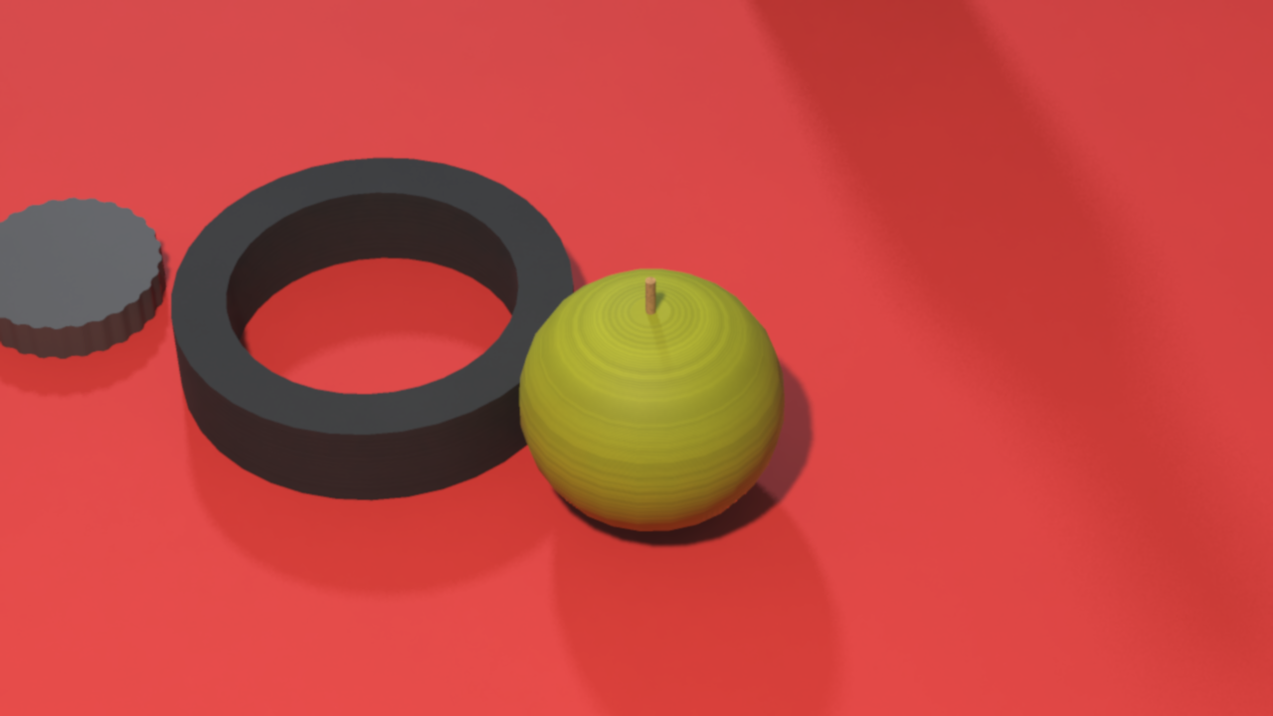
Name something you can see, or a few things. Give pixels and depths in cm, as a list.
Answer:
- cap (77, 277): 88.0 cm

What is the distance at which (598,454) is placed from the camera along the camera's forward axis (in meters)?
0.791

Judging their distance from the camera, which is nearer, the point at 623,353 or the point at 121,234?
the point at 623,353

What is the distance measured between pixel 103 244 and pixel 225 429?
8.0 cm

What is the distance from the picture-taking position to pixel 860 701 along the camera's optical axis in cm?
78.8

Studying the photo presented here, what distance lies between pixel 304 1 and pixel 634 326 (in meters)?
0.233

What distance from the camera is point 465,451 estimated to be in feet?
2.735

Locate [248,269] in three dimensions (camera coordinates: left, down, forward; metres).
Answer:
(0.103, -0.023, 0.874)

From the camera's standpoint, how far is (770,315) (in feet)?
2.896

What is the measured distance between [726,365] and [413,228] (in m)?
0.134

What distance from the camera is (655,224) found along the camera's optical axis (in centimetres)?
90.9

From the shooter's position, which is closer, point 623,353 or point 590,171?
point 623,353

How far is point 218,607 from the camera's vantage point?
81.2 centimetres

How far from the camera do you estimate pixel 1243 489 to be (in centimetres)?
83.5

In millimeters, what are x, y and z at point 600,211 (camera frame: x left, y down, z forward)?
(10, -41, 913)

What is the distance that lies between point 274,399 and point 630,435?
0.099m

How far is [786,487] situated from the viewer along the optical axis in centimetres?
83.8

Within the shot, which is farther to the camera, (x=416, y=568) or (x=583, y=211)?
(x=583, y=211)
